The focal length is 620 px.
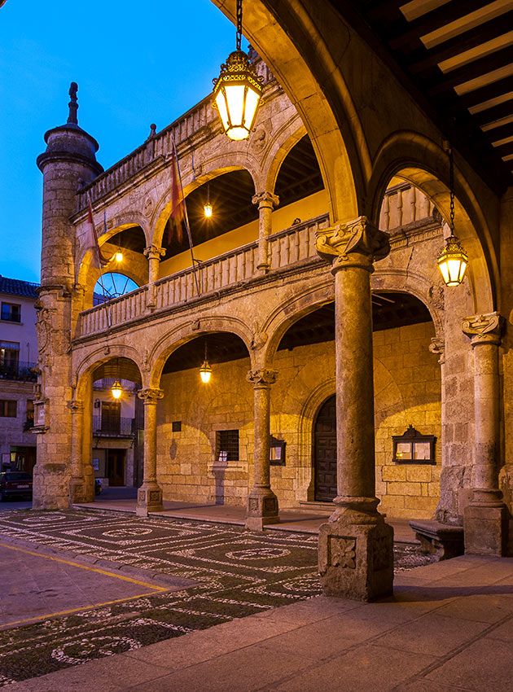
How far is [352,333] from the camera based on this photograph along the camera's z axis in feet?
15.5

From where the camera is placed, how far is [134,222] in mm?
15617

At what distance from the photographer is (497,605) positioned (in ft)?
13.5

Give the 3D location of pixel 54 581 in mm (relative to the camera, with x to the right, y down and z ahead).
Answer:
(-2219, 2585, 6750)

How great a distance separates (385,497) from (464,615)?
27.6 feet

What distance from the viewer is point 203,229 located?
16391 mm

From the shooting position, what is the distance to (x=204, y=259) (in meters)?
17.0

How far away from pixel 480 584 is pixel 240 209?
38.7 feet

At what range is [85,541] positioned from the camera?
31.9 ft

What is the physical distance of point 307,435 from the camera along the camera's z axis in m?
14.2

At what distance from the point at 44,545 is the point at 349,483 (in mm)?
6582

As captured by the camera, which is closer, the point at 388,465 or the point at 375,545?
the point at 375,545

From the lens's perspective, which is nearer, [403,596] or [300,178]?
[403,596]

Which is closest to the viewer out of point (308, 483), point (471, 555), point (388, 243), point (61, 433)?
point (388, 243)

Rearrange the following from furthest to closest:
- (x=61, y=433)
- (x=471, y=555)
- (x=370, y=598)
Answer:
1. (x=61, y=433)
2. (x=471, y=555)
3. (x=370, y=598)

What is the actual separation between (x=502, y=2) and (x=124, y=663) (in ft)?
16.7

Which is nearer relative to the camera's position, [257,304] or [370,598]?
[370,598]

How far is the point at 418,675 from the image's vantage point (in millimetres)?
2814

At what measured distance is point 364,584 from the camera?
13.6ft

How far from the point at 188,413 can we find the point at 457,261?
501 inches

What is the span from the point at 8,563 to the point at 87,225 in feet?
37.3

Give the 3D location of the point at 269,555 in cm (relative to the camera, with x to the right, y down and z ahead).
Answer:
(17, 275, 807)

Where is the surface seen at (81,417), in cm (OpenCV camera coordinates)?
(-489, 198, 1714)
